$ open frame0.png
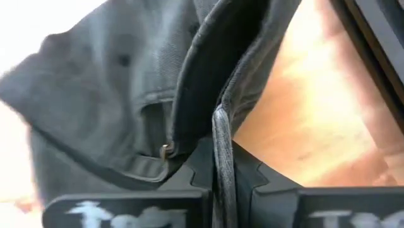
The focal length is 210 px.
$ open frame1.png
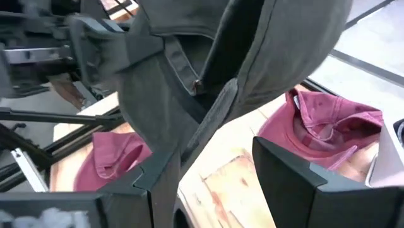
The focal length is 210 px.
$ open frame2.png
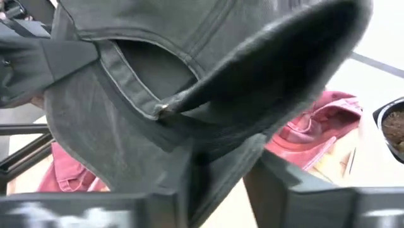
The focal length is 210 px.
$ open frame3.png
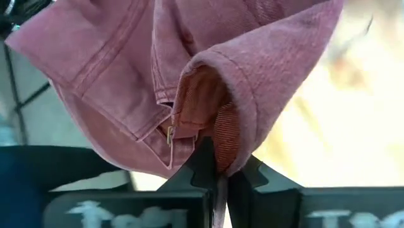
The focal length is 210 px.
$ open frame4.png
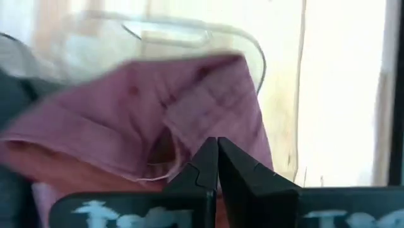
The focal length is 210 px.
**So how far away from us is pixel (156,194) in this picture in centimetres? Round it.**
4 cm.

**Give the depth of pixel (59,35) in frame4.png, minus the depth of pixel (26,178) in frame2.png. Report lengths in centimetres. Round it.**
-28 cm.

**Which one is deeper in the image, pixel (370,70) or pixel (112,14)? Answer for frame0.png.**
Pixel (112,14).

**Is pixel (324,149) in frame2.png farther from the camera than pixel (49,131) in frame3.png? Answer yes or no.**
No.

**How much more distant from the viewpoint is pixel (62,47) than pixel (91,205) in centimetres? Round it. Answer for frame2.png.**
10 cm.

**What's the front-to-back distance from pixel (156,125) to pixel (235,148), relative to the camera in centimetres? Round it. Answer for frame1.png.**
26 cm.

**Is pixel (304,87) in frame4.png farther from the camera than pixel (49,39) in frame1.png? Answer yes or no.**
Yes.

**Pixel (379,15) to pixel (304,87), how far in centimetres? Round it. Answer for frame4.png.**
14 cm.

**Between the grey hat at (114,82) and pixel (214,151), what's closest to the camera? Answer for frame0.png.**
Pixel (214,151).

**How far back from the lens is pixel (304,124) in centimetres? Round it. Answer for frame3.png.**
37 cm.

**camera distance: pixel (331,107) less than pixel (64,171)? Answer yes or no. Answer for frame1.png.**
Yes.

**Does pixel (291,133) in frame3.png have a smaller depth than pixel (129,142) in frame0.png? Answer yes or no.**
No.

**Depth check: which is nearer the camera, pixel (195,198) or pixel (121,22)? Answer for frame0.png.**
Pixel (195,198).

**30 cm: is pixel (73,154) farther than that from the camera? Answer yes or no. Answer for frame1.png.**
Yes.

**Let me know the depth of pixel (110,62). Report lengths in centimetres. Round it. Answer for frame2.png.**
15 cm.

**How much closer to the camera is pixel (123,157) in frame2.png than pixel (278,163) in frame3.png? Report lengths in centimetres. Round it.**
23 cm.

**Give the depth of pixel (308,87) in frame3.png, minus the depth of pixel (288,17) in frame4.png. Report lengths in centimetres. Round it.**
11 cm.

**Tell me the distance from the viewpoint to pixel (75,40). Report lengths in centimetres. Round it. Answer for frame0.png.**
19 cm.

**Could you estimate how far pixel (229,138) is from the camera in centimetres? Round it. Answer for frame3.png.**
8 cm.

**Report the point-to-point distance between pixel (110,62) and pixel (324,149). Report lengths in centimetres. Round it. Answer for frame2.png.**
32 cm.

